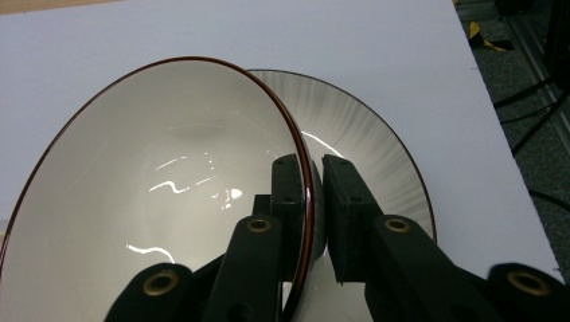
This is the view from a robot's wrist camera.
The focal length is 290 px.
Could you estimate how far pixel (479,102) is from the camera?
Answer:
17.8 centimetres.
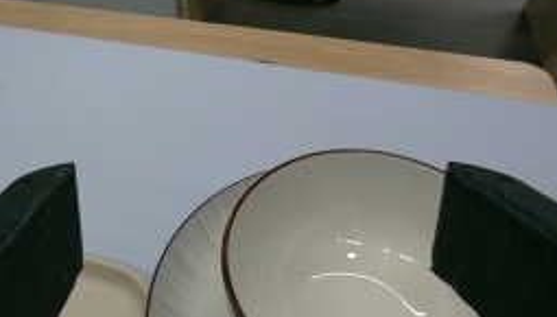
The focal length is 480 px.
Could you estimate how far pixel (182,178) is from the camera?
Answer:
30.0 centimetres.
